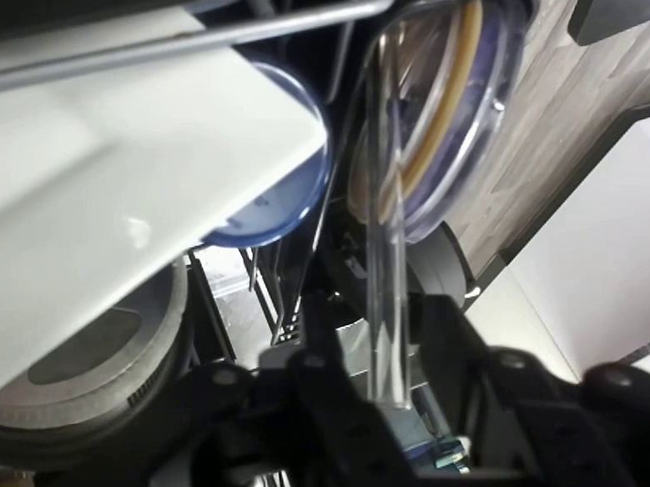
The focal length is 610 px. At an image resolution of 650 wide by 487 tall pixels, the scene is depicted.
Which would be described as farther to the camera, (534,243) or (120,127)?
(534,243)

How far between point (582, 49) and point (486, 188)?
934 millimetres

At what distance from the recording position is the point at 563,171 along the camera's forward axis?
3.52 m

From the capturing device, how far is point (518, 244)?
4.20 meters

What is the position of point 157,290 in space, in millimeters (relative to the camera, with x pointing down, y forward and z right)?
(17, 212, -59)

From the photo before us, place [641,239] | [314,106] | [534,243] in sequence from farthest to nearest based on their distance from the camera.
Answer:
[534,243]
[641,239]
[314,106]

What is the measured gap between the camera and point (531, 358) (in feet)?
0.44

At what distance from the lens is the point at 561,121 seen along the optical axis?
2.99 meters

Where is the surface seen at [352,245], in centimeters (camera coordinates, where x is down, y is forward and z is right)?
(0.1, 29.1, 1.3)

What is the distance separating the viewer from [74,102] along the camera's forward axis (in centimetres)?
14.8

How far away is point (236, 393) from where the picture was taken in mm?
113

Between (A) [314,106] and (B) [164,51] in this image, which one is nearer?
(B) [164,51]

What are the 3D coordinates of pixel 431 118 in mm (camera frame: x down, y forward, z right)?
(-36, 182, 30)

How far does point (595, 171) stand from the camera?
11.423ft

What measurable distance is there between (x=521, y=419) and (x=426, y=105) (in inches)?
4.08

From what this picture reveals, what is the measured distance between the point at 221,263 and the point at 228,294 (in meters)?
0.03

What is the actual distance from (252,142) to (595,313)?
12.972 ft

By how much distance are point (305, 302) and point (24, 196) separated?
7.5 centimetres

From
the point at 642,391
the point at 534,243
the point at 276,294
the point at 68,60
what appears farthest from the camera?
the point at 534,243

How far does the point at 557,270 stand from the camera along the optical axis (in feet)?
12.85

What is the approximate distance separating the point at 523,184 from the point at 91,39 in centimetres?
351.2

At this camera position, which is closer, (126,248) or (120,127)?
(126,248)

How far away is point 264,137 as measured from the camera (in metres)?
0.14
